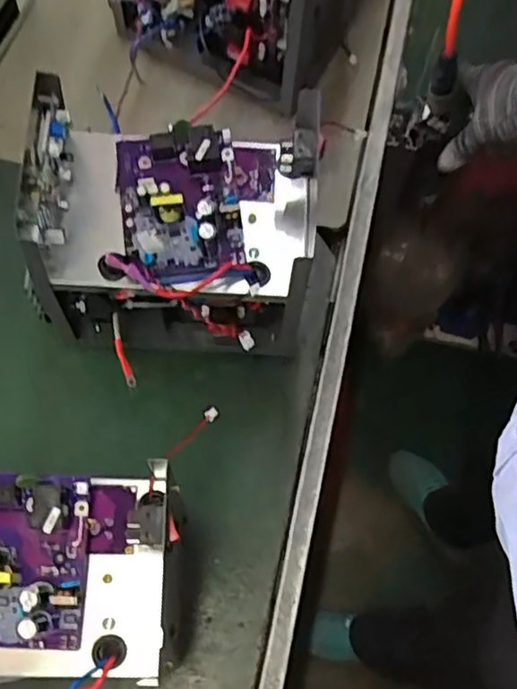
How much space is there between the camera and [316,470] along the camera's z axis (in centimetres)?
61.6

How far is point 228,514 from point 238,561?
5.3cm

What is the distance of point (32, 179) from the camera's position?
56.7cm

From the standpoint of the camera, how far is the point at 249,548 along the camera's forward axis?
1.916ft

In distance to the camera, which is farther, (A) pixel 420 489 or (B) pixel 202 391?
(A) pixel 420 489

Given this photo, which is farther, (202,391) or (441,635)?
(441,635)

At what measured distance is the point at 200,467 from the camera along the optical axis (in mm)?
638

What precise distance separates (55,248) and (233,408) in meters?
0.229

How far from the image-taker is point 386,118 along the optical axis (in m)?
0.829

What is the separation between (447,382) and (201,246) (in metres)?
0.991

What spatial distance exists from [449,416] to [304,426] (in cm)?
84.9

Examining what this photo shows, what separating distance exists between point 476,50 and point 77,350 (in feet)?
2.326

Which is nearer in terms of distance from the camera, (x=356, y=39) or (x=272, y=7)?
(x=272, y=7)

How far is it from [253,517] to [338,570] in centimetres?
76.0

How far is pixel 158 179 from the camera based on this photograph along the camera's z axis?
0.565 m

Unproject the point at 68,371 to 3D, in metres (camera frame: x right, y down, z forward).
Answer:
(-0.196, 0.034, 0.655)

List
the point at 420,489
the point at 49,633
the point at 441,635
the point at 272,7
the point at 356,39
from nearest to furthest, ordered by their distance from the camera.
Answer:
the point at 49,633 → the point at 272,7 → the point at 356,39 → the point at 441,635 → the point at 420,489

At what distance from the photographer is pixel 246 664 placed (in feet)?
1.728

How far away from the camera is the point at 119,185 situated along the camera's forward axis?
0.572 m

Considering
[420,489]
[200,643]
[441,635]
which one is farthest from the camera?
[420,489]

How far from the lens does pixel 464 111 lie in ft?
2.501

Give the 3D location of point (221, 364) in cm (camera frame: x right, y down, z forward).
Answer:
(-3.8, 2.7, 65.8)

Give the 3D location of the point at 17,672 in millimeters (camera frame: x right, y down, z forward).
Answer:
(-174, 235, 406)
